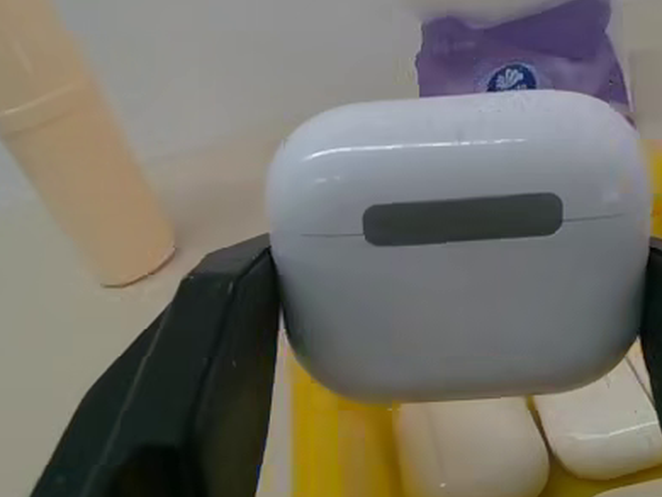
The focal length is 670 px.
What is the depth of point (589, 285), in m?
0.087
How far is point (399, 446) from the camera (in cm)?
19.7
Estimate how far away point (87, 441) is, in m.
0.062
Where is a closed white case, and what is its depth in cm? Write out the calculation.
Position in the image: (460, 238)
Endpoints: (273, 258), (647, 235)
Size in pixels = √((647 − 273)² + (258 − 235)²) = 375 px
True size ≈ 4.9 cm
Depth = focal length × true size / size in pixels = 670 × 4.9 / 375 = 8.8 cm
